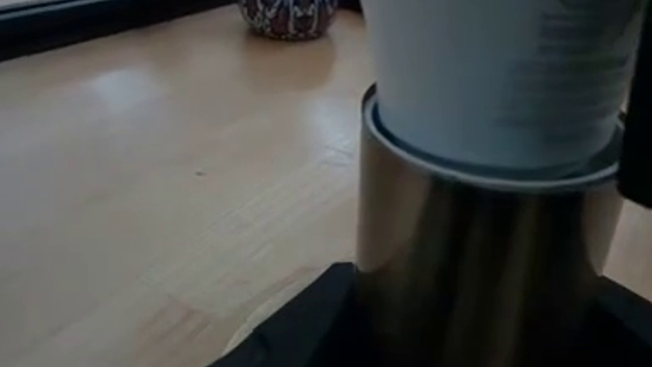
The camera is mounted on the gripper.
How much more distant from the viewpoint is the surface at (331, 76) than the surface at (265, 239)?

Approximately 13.0 cm

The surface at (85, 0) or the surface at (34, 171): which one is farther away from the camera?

The surface at (85, 0)

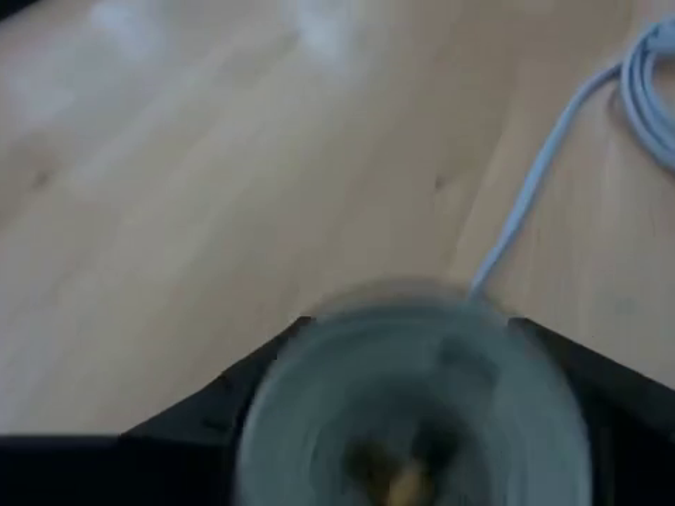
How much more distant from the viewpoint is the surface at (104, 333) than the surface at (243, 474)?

Approximately 8.7 cm

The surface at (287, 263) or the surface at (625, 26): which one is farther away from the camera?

The surface at (625, 26)

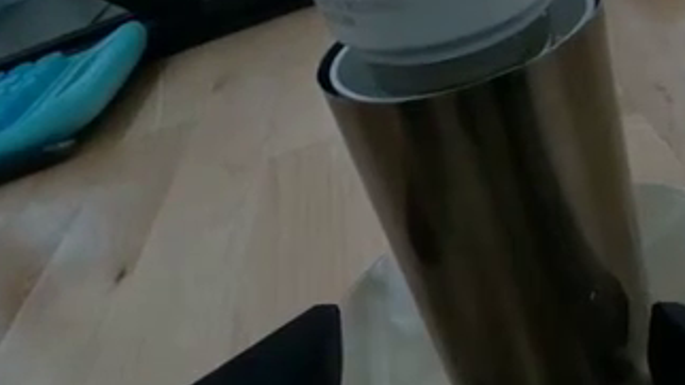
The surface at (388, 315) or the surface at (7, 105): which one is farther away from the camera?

The surface at (7, 105)

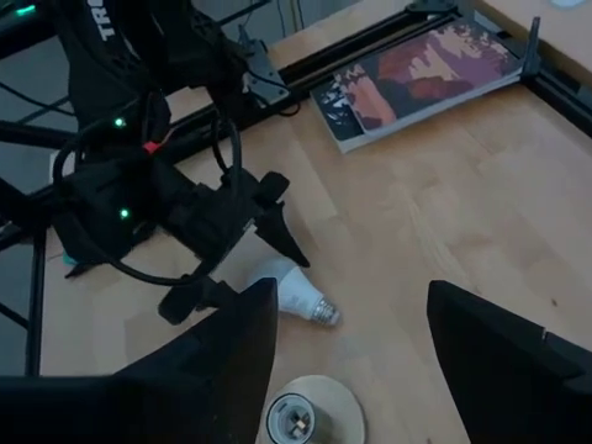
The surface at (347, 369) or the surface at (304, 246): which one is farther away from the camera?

The surface at (304, 246)

